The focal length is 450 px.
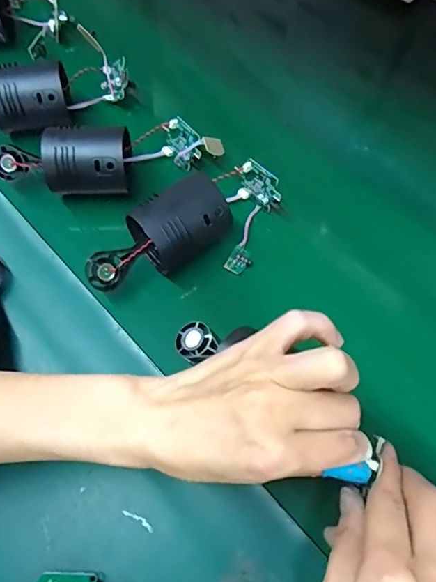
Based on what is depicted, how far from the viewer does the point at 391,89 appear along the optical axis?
24.98 inches

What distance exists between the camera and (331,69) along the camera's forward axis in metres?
0.65

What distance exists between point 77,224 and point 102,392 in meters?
0.24

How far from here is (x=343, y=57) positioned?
24.29 inches

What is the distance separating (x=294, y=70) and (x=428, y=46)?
0.19m

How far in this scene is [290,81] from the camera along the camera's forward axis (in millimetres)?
723

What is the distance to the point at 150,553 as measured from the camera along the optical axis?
0.906 ft

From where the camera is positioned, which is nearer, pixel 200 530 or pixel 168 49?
pixel 200 530

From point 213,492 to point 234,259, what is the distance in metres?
0.17

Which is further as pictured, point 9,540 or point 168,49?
point 168,49

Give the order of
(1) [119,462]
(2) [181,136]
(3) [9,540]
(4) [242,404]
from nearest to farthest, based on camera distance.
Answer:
1. (4) [242,404]
2. (1) [119,462]
3. (3) [9,540]
4. (2) [181,136]

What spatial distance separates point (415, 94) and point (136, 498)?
61.4 centimetres

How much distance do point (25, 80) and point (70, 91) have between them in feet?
0.16

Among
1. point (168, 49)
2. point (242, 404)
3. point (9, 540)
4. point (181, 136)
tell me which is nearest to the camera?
point (242, 404)

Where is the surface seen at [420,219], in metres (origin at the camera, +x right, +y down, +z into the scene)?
(0.331, -0.117, 0.760)

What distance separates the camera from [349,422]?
0.704 ft

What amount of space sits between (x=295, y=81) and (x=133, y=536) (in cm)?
66.8

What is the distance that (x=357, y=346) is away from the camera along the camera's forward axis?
0.92 m

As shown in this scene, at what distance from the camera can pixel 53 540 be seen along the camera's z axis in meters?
0.28

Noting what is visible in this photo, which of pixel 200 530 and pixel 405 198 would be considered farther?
pixel 405 198

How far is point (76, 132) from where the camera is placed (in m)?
0.36

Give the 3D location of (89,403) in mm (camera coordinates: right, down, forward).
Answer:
(-67, 59, 231)

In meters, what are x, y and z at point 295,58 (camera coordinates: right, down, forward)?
(0.115, -0.345, 0.686)
